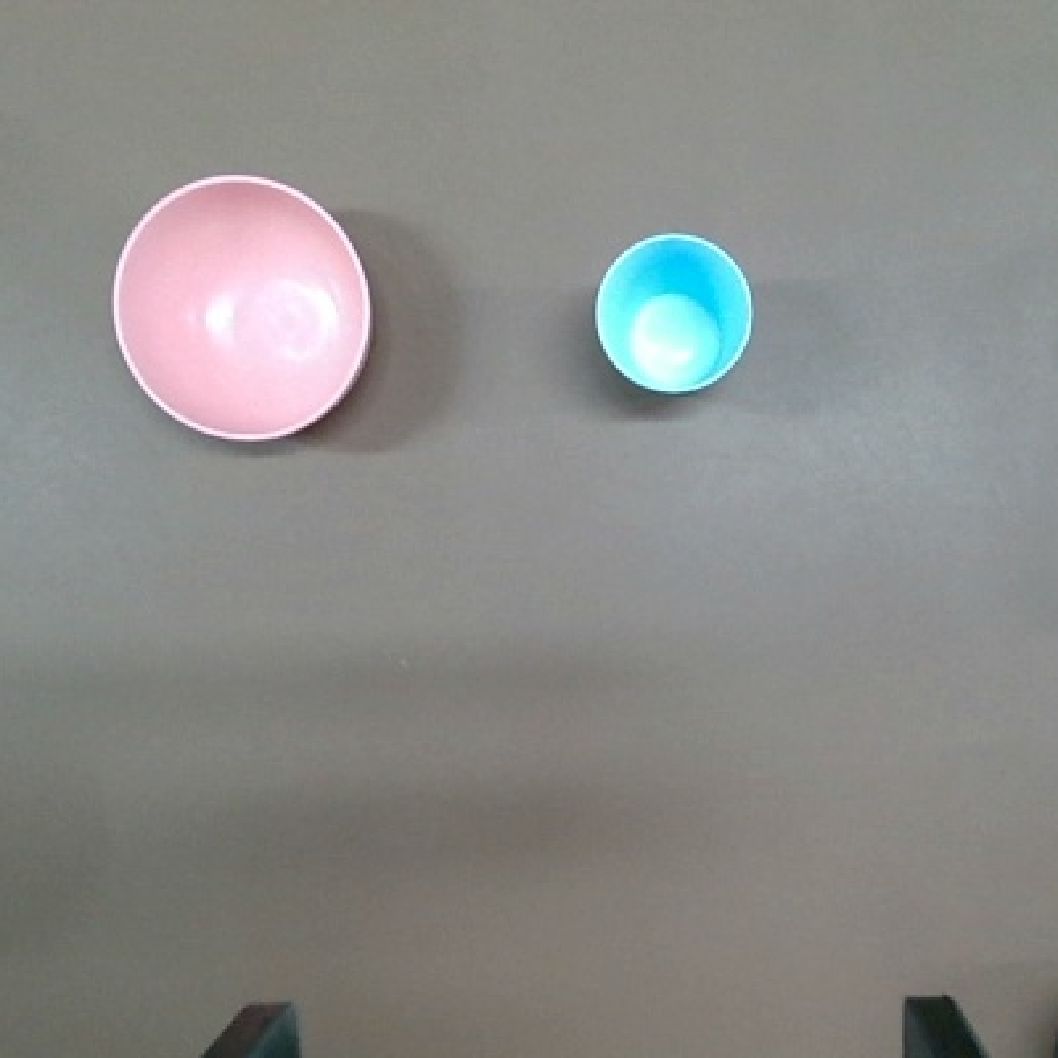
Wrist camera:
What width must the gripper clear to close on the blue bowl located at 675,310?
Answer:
8.1cm
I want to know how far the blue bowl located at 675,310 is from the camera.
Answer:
56.8cm
